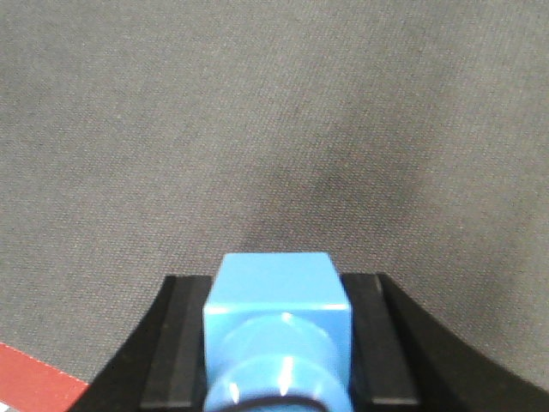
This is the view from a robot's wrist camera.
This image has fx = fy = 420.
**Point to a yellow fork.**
I can't see the yellow fork here.

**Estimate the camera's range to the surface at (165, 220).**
24.2 centimetres.

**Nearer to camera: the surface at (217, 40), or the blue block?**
The blue block.

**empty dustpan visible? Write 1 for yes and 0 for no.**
0

